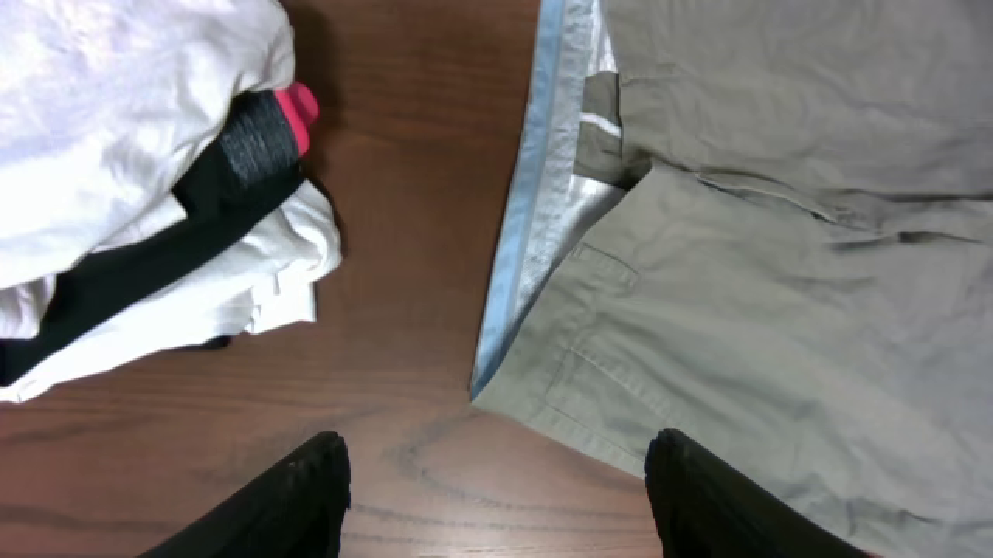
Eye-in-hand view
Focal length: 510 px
**Question:** lateral offset of the cloth near [245, 293] from the gripper fingers in mm?
**Answer:** Maybe 153 mm to the left.

**Question:** What's the approach-axis offset to the cloth near [245, 293] from the fingertips in mm?
**Answer:** Around 195 mm forward.

